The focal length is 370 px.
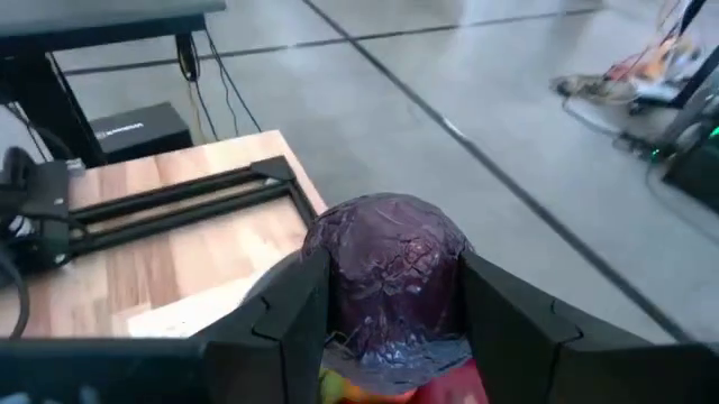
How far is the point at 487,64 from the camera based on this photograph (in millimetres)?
3081

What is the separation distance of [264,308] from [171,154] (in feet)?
2.152

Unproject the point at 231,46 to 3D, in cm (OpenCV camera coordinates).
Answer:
(-98.3, -121.1, 279.2)

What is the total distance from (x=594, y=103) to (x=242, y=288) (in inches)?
124.43

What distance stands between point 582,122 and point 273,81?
2.208 metres

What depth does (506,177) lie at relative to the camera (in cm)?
208.2

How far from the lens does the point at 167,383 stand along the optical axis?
0.120ft

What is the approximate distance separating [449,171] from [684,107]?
1599 mm

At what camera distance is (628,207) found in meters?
2.022

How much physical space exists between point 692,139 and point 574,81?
983 millimetres

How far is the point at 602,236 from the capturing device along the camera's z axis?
6.063 feet

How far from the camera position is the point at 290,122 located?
2.207m

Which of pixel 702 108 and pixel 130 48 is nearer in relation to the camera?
pixel 702 108

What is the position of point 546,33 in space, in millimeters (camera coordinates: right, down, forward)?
(1924, -1771, 3751)

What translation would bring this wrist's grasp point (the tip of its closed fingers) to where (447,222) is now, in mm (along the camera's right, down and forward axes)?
(16, -13, 1)

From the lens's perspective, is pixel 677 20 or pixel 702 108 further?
pixel 677 20

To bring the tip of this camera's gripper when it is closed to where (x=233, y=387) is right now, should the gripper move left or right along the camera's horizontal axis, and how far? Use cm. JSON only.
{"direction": "left", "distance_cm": 2.6}

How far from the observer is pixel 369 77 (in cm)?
270.5

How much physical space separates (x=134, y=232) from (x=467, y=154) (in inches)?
77.65

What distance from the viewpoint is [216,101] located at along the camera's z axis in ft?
7.382

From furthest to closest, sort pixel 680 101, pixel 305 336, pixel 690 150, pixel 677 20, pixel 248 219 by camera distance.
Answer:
pixel 677 20, pixel 680 101, pixel 690 150, pixel 248 219, pixel 305 336

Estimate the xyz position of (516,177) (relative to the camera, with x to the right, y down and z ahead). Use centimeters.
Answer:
(89.4, -15.2, 209.2)

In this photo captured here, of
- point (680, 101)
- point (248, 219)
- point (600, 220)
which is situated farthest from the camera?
point (680, 101)

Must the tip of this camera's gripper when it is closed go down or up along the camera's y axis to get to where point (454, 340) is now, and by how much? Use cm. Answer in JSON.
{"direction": "down", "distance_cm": 1.8}

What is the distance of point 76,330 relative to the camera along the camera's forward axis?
16.60 inches

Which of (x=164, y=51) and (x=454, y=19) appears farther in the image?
(x=454, y=19)

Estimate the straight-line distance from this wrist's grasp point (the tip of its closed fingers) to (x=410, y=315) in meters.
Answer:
0.018
